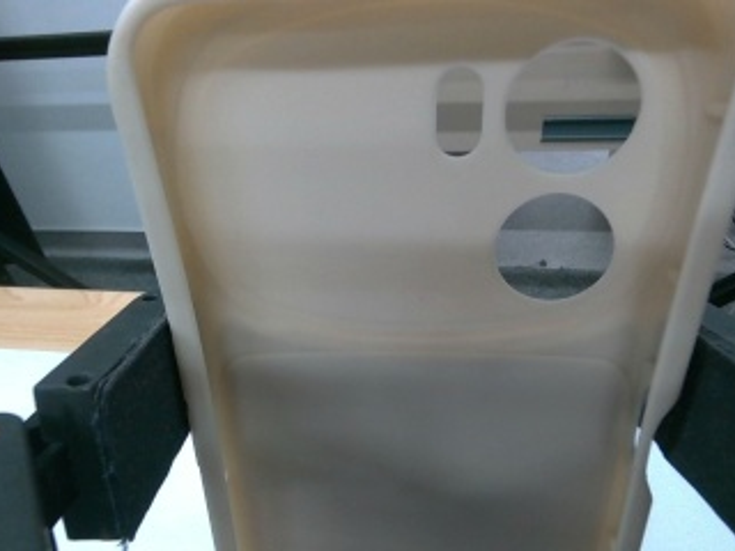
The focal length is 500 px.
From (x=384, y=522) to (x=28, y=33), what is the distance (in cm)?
157.1

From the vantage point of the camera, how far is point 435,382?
3.08 inches

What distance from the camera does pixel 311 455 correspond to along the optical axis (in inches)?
3.30

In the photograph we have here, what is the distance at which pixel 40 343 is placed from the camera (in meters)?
0.40

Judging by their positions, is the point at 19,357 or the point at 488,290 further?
the point at 19,357

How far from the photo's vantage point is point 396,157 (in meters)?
0.07

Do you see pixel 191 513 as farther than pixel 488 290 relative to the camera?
Yes

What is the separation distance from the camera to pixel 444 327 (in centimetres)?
7.5

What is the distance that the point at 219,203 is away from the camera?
6.9cm

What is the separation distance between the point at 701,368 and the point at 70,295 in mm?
514

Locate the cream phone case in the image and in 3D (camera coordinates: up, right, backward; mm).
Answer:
[430, 299], at (-4, 9, -74)

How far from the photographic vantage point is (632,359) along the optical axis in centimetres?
7.5

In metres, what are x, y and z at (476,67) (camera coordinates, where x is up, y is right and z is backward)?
(0.026, 0.014, -0.063)

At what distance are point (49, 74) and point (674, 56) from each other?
64.11 inches

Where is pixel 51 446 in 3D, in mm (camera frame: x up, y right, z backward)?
(-21, -40, -62)

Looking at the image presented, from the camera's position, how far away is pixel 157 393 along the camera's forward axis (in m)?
0.07

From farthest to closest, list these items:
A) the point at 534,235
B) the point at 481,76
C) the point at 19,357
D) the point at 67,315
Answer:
the point at 534,235, the point at 67,315, the point at 19,357, the point at 481,76

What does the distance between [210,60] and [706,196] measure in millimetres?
64
